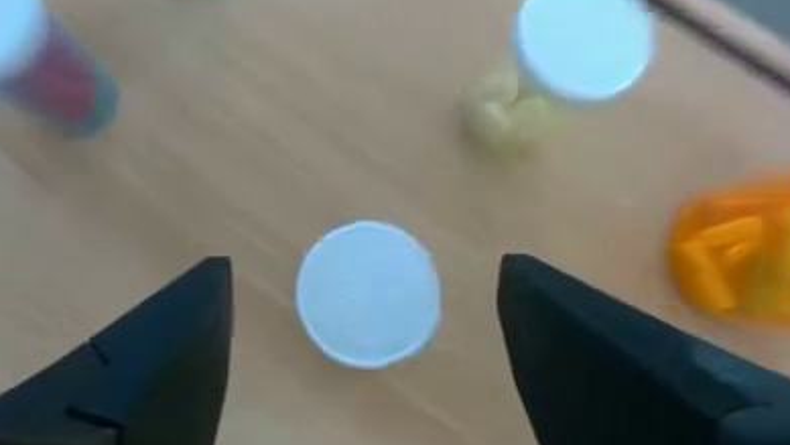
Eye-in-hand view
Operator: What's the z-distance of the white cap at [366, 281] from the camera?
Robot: About 0.119 m from the camera.
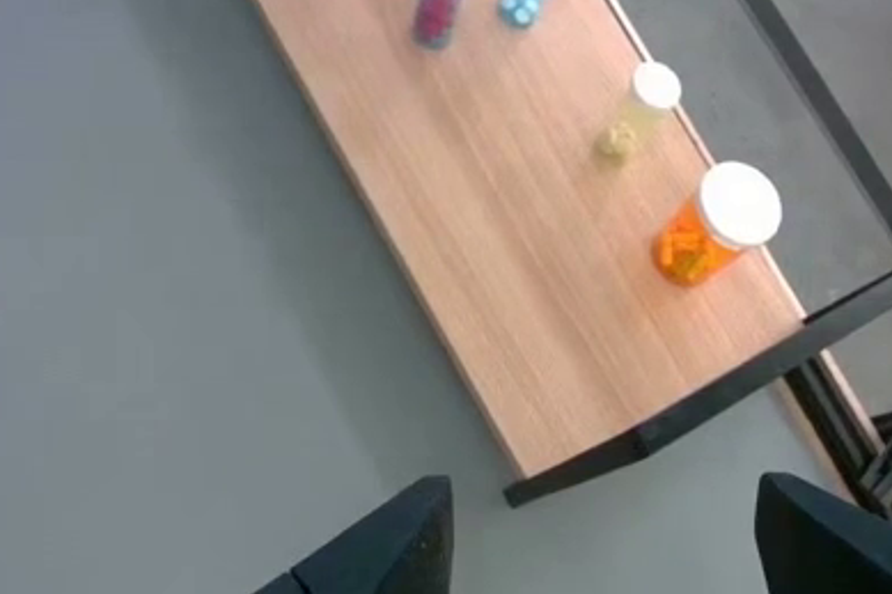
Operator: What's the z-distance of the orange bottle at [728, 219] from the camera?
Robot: About 0.362 m from the camera.
